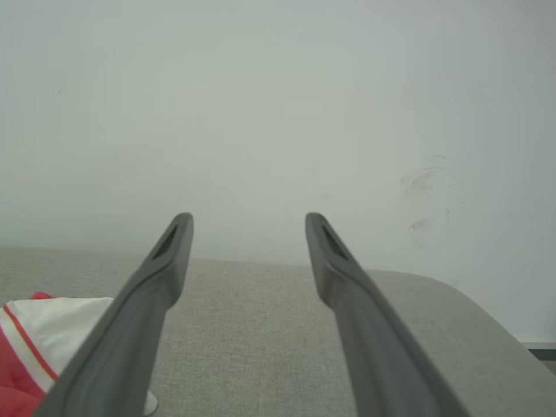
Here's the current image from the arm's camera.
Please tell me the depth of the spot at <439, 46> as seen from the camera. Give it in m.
Somewhere near 0.528 meters.
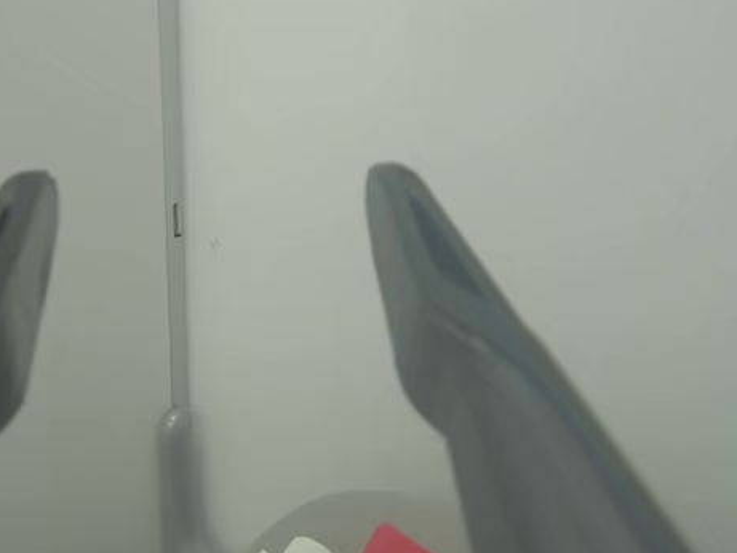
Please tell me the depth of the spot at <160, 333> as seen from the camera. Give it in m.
Somewhere near 0.829 meters.
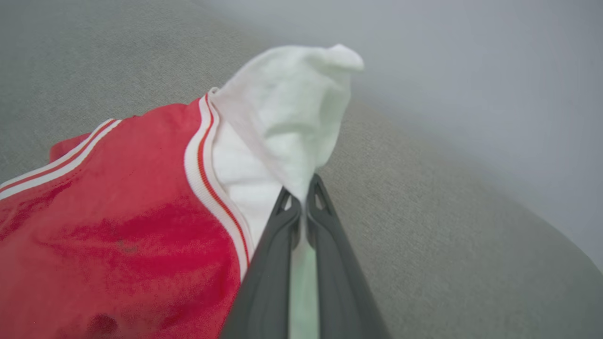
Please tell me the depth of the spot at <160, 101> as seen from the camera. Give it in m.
Somewhere near 0.274 meters.
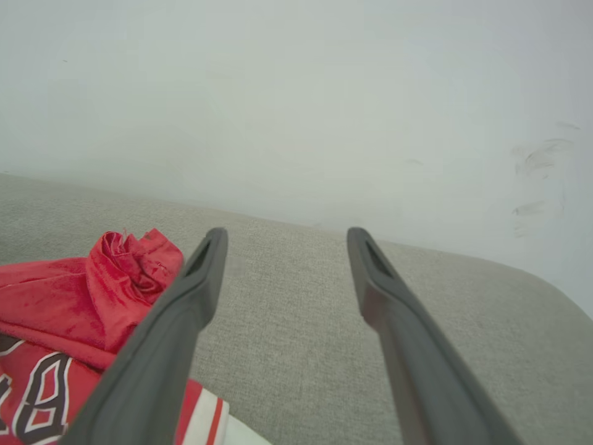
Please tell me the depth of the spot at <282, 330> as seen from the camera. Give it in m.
Somewhere near 0.249 meters.
